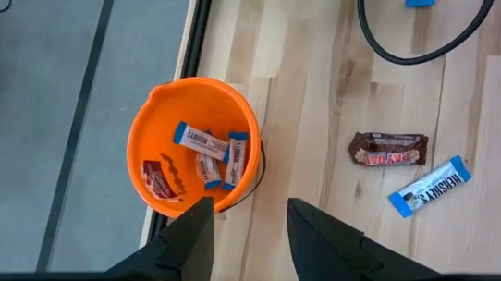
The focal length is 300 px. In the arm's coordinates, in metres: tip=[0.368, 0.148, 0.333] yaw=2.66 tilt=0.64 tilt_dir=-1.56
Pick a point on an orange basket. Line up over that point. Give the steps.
Orange basket: pixel (159, 135)
Going straight down, the gripper lands at: (312, 218)
Offset right in the image ≈ -0.190 m
Offset up in the image ≈ 0.111 m
Image right, in the arm's axes = (cos(yaw), sin(yaw)) = (cos(2.66), sin(2.66)) = (-0.886, 0.463)
Image up, in the arm's axes = (-sin(yaw), cos(yaw)) = (-0.463, -0.886)
Move = offset right · image right + offset up · image up = -0.190 · (-0.886, 0.463) + 0.111 · (-0.463, -0.886) = (0.117, -0.186) m
Target = tip + move = (0.368, 0.148) + (0.117, -0.186) = (0.485, -0.038) m
Distance to move = √(0.117² + (-0.186)²) = 0.220 m
Lined up already (within 0.02 m)? 0.220 ≥ 0.02, so no
